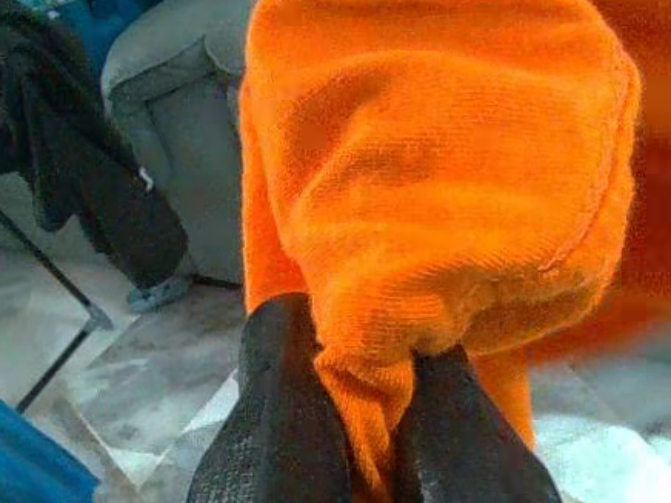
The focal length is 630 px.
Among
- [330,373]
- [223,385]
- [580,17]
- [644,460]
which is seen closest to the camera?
[330,373]

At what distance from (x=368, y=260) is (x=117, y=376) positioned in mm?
1180

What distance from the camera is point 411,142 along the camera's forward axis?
3.02 inches

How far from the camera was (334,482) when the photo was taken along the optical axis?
0.057m

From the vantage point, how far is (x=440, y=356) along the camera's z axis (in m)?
0.073

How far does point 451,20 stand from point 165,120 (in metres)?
0.925

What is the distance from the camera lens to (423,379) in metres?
0.069

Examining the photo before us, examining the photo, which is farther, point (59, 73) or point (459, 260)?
point (59, 73)

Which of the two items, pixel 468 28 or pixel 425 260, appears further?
pixel 468 28

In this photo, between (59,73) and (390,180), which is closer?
(390,180)

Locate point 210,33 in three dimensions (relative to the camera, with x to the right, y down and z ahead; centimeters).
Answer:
(-17.0, -29.2, 84.8)

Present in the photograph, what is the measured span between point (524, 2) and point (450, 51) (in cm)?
1.3

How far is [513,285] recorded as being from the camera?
0.073 metres

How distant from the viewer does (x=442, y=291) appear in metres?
0.069

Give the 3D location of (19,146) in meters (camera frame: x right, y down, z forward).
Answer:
(-0.340, -0.112, 0.659)

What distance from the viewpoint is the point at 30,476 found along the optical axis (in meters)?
0.725

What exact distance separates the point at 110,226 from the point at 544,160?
706 millimetres

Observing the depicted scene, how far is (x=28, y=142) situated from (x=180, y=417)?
0.564 metres

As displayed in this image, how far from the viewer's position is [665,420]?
0.896 meters

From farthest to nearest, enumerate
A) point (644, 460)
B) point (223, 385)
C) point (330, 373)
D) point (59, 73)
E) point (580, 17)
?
point (223, 385), point (644, 460), point (59, 73), point (580, 17), point (330, 373)

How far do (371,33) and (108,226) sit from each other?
0.682 metres

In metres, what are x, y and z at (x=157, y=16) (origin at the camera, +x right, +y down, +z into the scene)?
(-0.264, -0.347, 0.930)

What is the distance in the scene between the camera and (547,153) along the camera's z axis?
0.075 metres
